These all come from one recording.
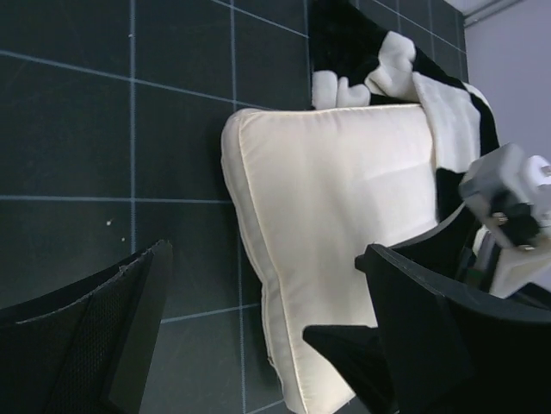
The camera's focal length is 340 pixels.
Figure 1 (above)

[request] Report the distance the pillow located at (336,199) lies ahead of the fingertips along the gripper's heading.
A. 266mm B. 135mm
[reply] B. 135mm
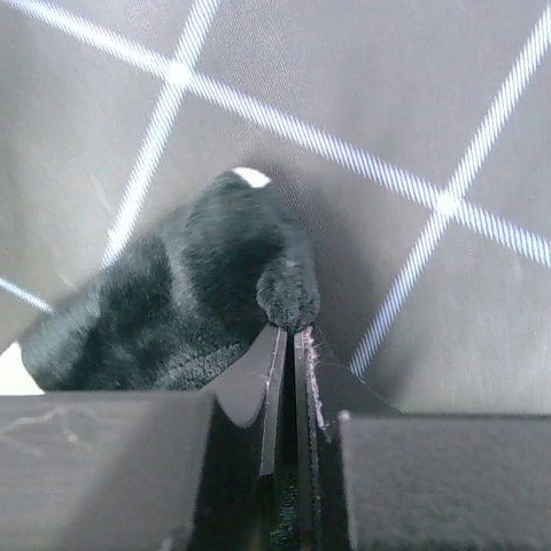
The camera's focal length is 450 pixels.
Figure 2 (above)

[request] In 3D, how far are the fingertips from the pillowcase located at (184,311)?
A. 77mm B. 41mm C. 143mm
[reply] B. 41mm
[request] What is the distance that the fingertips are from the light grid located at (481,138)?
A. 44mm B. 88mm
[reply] B. 88mm
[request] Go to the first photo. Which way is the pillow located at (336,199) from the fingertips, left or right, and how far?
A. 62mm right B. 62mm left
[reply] A. 62mm right
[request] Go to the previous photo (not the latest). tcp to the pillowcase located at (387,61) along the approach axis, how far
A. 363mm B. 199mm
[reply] A. 363mm
